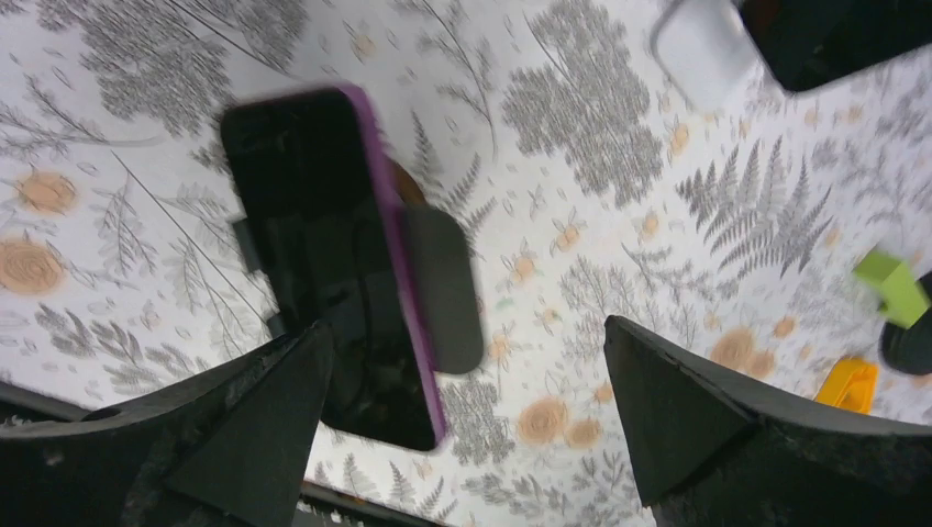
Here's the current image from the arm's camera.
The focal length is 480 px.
- From the green block seen at column 881, row 269, how far is the phone seen at column 302, row 145?
- approx 0.460 meters
- What depth would a depth sensor at the camera report for the green block?
- Roughly 0.388 meters from the viewpoint.
- Give an estimate of the overall length of the phone seen at column 302, row 145.
- Roughly 0.140 meters.
